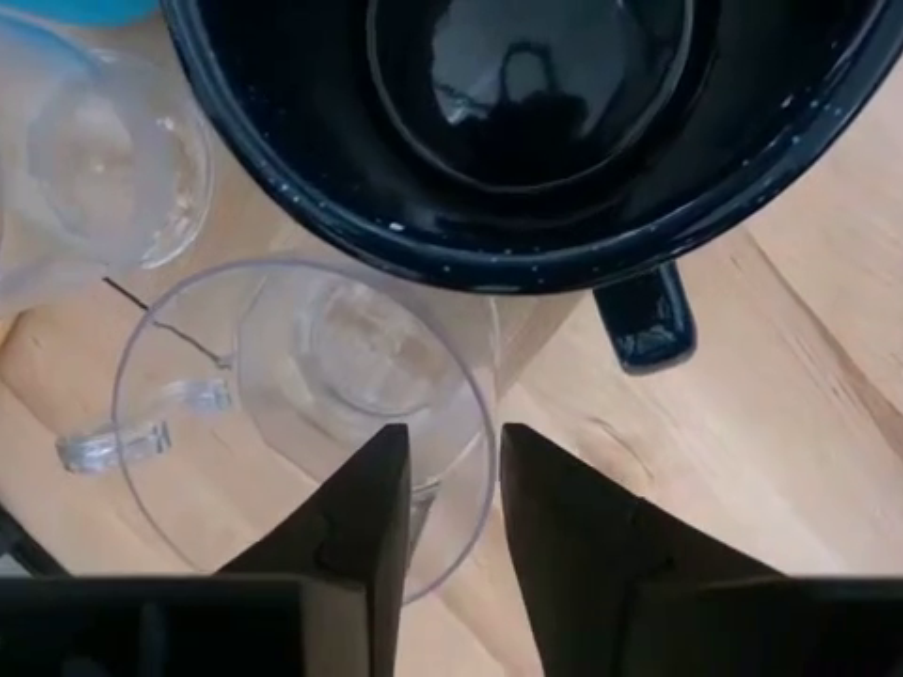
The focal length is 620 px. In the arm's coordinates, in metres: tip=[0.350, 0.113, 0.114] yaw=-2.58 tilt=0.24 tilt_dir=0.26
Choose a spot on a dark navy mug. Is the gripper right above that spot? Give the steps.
Dark navy mug: pixel (542, 132)
Going straight down, the gripper lands at: (511, 300)
Gap right in the picture ≈ 0.008 m
Gap up in the picture ≈ 0.056 m
Picture right, in the arm's axes = (cos(yaw), sin(yaw)) = (cos(-2.58), sin(-2.58)) = (-0.846, -0.533)
Picture up, in the arm's axes = (-sin(yaw), cos(yaw)) = (0.533, -0.846)
Move = gap right · picture right + gap up · picture up = 0.008 · (-0.846, -0.533) + 0.056 · (0.533, -0.846) = (0.023, -0.052) m
Target = tip + move = (0.350, 0.113) + (0.023, -0.052) = (0.373, 0.061) m
Distance to move = √(0.023² + (-0.052)²) = 0.057 m
Lined up (within 0.02 m)? 0.057 ≥ 0.02, so no
